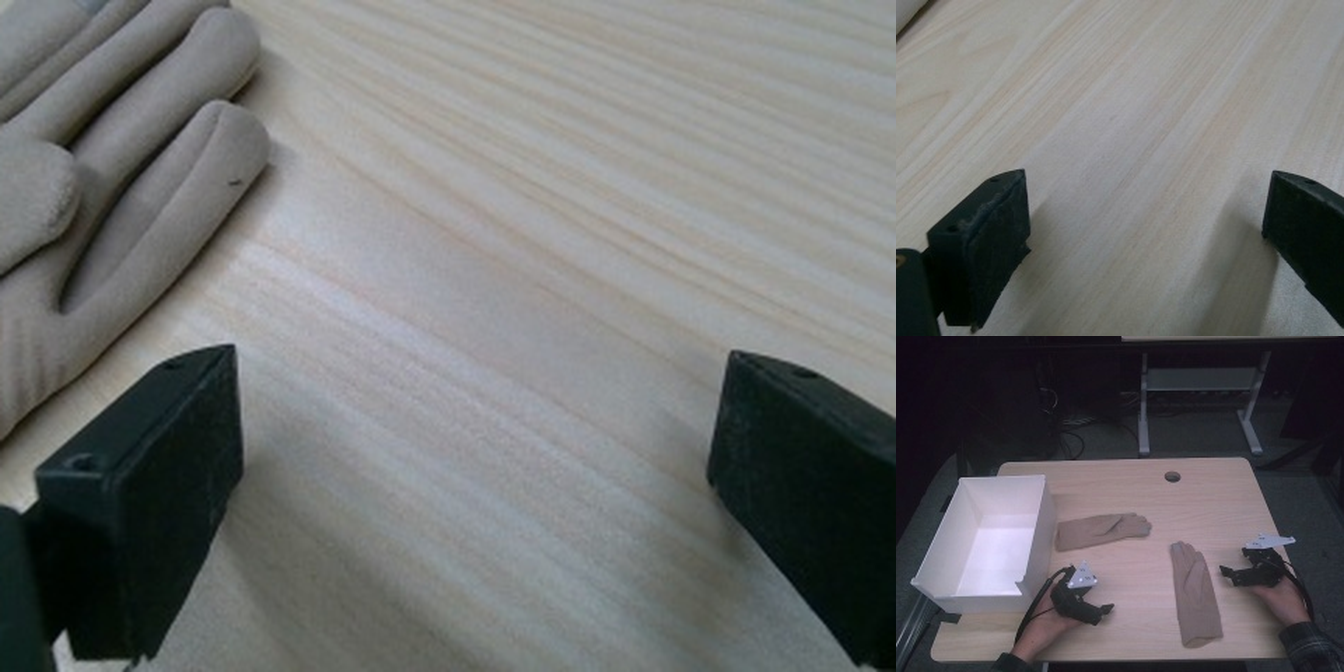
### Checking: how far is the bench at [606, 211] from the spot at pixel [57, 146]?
approx 10.7 centimeters

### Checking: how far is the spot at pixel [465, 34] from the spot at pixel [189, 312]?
approx 10.3 centimeters

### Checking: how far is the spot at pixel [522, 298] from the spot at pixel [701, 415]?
approx 3.9 centimeters

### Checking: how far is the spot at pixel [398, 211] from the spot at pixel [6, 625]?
approx 10.2 centimeters

